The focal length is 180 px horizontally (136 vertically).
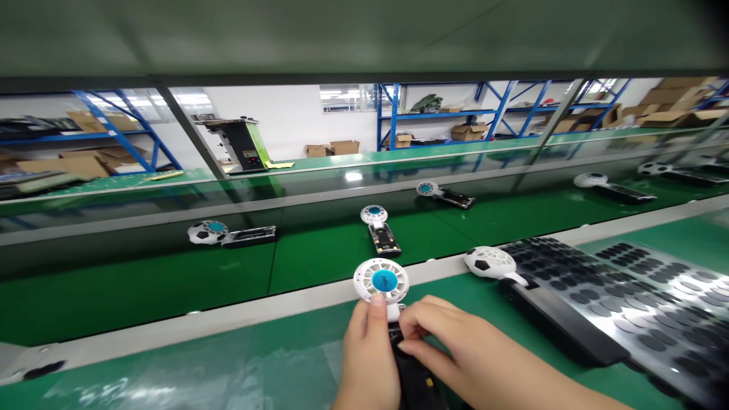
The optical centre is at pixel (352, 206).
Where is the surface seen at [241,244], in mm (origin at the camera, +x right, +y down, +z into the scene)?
(-240, 110, 387)

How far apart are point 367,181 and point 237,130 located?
3.572 meters

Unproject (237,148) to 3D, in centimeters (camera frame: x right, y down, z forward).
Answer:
(-56.8, -37.8, 88.4)

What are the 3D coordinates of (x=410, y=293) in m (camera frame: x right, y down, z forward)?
(0.087, 0.174, 0.268)

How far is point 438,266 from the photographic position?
317mm

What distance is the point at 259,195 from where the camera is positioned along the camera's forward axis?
3.545 feet

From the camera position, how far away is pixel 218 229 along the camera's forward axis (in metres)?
0.367

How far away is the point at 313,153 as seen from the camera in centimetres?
267.2

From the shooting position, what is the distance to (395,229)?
0.440 metres

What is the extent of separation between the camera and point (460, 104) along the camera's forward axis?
306.3cm

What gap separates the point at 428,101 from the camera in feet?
9.555

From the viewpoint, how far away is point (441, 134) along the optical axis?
333.7 centimetres

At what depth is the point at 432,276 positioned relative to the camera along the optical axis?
0.958 feet
